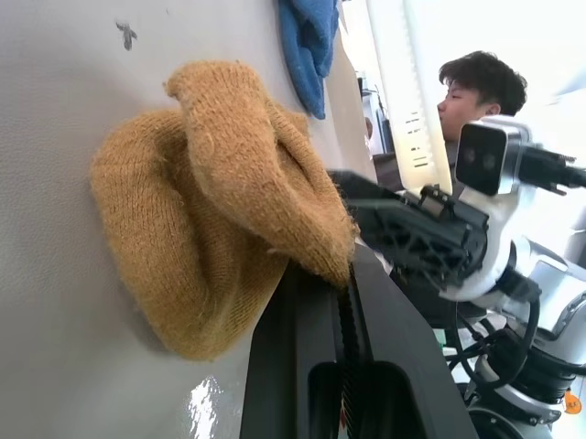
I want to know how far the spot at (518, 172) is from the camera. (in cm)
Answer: About 20.0 cm.
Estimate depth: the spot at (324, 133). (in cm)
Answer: Roughly 32.2 cm.
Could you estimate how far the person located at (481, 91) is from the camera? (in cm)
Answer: That's 90.4 cm.
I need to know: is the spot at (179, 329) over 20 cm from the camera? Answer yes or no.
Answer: No.
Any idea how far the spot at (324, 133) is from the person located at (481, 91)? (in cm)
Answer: Best guess: 77.9 cm.
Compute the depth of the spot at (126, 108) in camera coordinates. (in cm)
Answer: Estimated at 9.8 cm.
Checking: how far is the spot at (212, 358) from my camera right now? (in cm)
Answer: 10.3 cm.
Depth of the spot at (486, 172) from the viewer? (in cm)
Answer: 20.8 cm.
